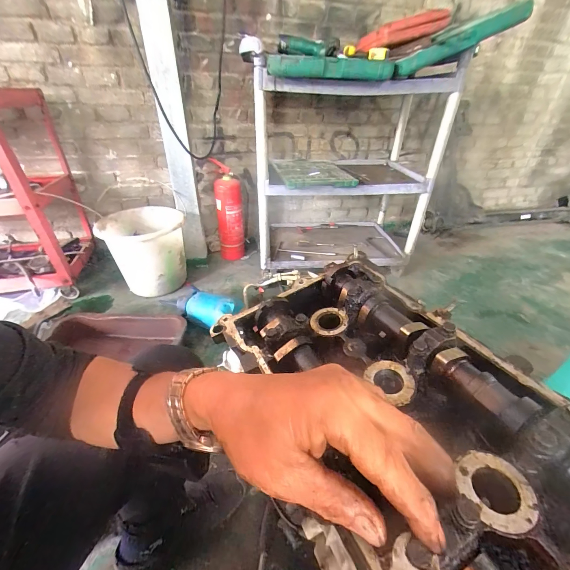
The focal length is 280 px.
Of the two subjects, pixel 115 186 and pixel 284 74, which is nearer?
pixel 284 74

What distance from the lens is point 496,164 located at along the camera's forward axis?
1.643 m

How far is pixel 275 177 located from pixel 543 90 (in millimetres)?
1693

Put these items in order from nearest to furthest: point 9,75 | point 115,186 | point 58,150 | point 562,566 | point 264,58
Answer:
point 562,566 → point 264,58 → point 9,75 → point 58,150 → point 115,186

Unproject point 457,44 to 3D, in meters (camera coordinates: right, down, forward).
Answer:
(0.479, -0.667, 0.770)

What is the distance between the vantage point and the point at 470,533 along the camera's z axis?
13.9cm

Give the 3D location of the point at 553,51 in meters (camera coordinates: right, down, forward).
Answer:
(1.315, -1.140, 1.359)

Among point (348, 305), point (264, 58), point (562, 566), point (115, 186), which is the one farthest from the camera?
point (115, 186)

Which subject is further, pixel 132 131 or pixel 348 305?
pixel 132 131

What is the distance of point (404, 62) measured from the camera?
2.492 feet

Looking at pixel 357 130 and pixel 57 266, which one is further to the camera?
pixel 357 130

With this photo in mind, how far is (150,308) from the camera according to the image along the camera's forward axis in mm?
1144

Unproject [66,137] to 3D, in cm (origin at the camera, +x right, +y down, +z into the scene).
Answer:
(-92.0, -62.4, 117.3)

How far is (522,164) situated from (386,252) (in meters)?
1.169

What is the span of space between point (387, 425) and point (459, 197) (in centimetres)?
182.2

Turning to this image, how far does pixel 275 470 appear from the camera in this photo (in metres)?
0.144

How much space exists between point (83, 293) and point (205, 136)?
2.828ft

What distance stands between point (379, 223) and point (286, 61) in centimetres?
94.6

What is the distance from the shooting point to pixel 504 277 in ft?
3.976

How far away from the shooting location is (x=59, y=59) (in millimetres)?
1014

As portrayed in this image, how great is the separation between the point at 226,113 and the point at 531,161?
70.17 inches

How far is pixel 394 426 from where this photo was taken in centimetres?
15.8

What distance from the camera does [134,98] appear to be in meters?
1.104
